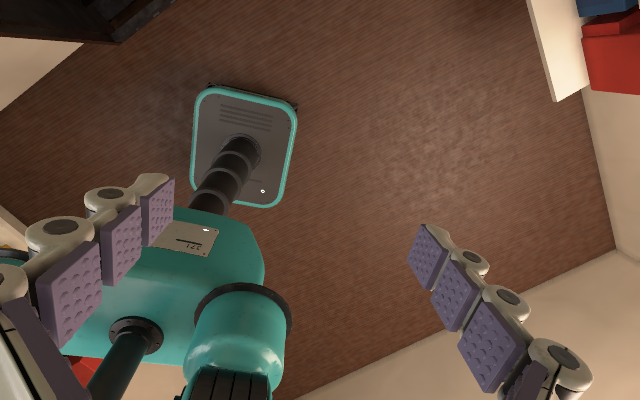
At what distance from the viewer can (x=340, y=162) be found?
70.95 inches

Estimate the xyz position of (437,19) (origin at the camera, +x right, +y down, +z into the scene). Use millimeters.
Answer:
(580, -891, 1528)

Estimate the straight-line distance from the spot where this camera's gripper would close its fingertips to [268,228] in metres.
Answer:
1.838

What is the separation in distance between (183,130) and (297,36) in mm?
774

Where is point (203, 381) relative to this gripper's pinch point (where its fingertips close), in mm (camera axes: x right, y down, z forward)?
(-134, 213, 232)

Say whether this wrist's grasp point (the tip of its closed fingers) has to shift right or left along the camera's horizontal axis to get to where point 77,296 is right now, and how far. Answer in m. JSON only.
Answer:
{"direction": "left", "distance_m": 0.053}

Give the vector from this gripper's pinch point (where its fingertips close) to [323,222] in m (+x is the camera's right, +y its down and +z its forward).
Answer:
(0.032, 0.132, 1.810)

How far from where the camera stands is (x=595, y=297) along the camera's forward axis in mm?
2024

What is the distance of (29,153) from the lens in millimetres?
1670

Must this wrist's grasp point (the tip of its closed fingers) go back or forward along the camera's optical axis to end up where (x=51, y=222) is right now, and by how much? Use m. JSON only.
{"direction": "back", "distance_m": 0.062}

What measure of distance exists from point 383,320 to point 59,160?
2.308 m

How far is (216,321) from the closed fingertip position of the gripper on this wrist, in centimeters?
38.3

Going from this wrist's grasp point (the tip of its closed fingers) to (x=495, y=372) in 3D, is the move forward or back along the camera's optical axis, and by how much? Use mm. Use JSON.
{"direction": "back", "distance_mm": 55}

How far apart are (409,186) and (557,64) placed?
90.5 cm

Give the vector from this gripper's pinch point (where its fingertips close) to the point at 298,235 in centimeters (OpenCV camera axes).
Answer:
(-12.9, 21.8, 183.8)

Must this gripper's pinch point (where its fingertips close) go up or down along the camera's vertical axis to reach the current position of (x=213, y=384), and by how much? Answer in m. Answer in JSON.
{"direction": "down", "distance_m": 0.217}

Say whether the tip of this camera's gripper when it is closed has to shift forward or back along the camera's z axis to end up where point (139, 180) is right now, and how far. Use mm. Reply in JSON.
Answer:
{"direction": "back", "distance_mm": 25}

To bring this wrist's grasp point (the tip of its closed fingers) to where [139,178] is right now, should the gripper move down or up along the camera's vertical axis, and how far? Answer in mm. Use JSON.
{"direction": "up", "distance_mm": 19}

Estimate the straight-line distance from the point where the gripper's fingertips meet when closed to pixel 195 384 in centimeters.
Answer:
34.2

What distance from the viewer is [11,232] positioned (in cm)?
134.3
